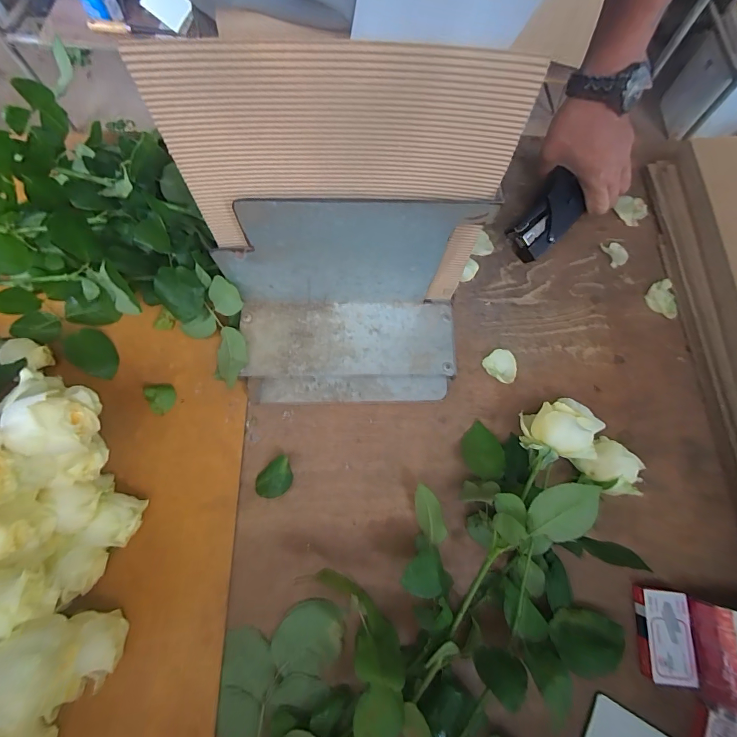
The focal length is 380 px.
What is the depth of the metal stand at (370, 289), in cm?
32.2
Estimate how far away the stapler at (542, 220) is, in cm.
43.7
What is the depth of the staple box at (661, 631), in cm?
34.1
